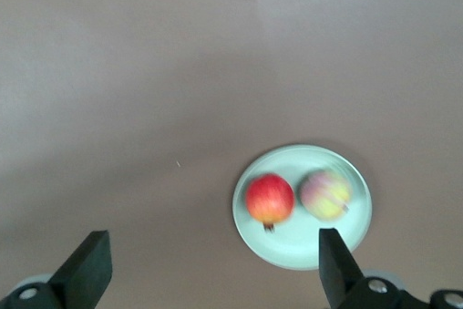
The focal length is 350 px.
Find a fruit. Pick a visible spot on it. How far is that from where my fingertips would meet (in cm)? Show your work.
Where the fingertips would meet: at (214, 234), depth ≈ 16.4 cm
Fruit: at (269, 193), depth ≈ 53.4 cm
Ahead = object depth - fingertip depth = 53.4 - 16.4 = 37.0 cm
Right of the fingertips ≈ 5.8 cm
Down from the fingertips ≈ 7.3 cm
Total distance = sqrt(ahead^2 + right^2 + down^2) = sqrt(37.0^2 + 5.8^2 + 7.3^2) = 38.2 cm
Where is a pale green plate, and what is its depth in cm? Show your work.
Position in the image: (292, 248)
Opposite edges: (241, 236), (360, 175)
Size in the image = sqrt((360 - 241)^2 + (236 - 175)^2) = 134 px
True size ≈ 22.5 cm
Distance from the camera = focal length * true size / size in the image = 350 * 22.5 / 134 = 58.8 cm
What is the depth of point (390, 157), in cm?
57.9
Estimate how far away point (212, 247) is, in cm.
63.6
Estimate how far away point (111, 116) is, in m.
0.59
